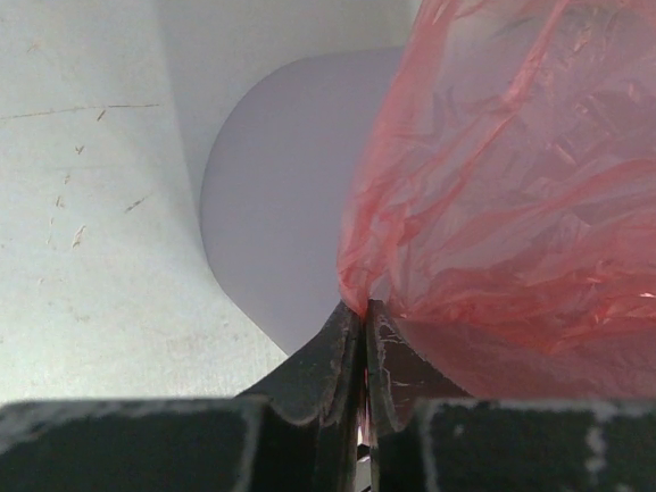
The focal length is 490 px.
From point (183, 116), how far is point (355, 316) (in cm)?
19.0

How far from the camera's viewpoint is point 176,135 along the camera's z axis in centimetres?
27.1

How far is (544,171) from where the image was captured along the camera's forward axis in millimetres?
170

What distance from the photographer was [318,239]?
8.62 inches

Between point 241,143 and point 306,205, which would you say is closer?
point 306,205

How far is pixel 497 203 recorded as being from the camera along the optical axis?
0.542 feet

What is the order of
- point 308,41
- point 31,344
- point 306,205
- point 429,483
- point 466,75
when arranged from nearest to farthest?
point 429,483, point 466,75, point 306,205, point 31,344, point 308,41

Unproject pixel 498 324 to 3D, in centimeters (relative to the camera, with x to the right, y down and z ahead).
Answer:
(5.7, 2.6, 15.9)

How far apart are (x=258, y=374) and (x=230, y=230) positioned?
0.133 m

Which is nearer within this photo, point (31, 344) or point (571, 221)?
point (571, 221)

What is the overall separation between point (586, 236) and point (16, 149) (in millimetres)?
244

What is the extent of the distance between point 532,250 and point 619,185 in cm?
4.3

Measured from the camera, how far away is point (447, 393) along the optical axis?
0.079 metres

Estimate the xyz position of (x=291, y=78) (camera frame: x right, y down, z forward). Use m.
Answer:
(-0.019, -0.091, 0.270)

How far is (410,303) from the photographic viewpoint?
0.484 feet

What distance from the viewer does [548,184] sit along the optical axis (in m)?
0.169

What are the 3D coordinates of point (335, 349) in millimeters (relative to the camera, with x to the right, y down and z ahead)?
(2, 21, 100)

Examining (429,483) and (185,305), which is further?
(185,305)

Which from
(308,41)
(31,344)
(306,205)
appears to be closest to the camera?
(306,205)

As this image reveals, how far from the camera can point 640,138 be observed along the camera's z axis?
0.170m

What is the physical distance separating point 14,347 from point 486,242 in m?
0.234

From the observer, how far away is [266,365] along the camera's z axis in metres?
0.360
